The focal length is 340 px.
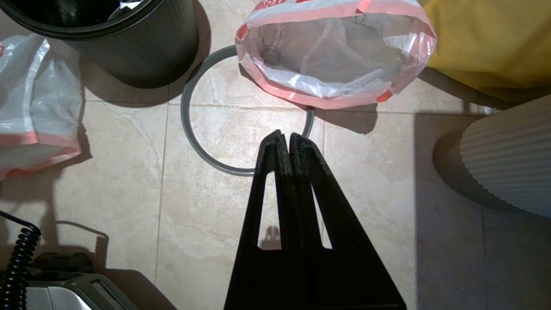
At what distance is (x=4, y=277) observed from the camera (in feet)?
1.14

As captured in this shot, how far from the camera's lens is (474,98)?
2.227 feet

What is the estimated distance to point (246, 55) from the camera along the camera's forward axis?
59.9 centimetres

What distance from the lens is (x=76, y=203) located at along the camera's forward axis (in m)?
0.62

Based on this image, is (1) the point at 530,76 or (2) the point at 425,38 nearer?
(2) the point at 425,38

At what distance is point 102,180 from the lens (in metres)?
0.63

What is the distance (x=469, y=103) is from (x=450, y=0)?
22.3cm

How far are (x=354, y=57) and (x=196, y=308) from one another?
501 millimetres

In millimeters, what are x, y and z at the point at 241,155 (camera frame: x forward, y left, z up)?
(644, 67, 0)

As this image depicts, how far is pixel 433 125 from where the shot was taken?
668mm

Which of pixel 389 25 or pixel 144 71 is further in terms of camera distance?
pixel 144 71

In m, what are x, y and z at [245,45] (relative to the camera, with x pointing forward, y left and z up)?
(0.574, 0.051, 0.185)

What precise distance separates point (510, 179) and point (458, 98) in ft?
0.81

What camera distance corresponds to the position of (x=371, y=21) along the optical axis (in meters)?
0.43

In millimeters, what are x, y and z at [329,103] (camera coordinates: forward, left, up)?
(586, -91, 88)

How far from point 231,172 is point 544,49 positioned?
0.51 m

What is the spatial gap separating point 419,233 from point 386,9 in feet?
1.38

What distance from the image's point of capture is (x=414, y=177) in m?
0.65

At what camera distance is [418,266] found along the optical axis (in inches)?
24.82

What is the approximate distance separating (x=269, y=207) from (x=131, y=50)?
1.143 ft
